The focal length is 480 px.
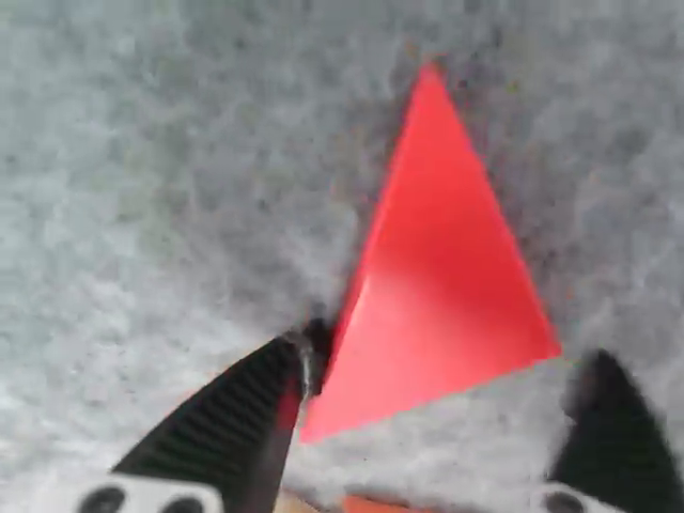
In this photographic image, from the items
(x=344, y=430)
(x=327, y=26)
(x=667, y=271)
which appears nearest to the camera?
(x=327, y=26)

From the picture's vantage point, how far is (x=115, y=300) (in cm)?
10.7

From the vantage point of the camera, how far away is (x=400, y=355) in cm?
10.9

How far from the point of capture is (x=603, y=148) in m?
0.084

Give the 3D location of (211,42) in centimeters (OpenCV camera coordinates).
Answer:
(-2.0, -3.3, 7.7)

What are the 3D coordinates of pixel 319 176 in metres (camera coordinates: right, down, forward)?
(-0.003, -0.013, 0.088)

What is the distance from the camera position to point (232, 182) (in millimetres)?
90

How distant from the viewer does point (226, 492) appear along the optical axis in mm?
77

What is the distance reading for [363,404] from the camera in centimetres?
11.7

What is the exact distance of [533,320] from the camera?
0.334 ft

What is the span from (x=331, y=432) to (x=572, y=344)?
0.062m

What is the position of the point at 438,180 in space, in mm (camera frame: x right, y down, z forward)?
(18, -13, 87)

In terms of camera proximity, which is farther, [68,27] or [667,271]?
[667,271]

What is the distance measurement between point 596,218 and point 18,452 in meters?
0.161

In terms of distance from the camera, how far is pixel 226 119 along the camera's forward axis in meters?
0.084

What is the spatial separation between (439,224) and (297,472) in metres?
0.087

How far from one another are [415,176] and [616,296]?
5.2 cm

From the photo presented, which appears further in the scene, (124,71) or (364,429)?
(364,429)

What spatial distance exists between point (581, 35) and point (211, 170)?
0.213ft

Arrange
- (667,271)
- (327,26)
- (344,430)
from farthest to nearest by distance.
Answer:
(344,430)
(667,271)
(327,26)

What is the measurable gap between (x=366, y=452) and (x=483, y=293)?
2.37 inches

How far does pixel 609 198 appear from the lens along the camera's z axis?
0.089 meters

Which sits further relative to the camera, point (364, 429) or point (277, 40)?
point (364, 429)
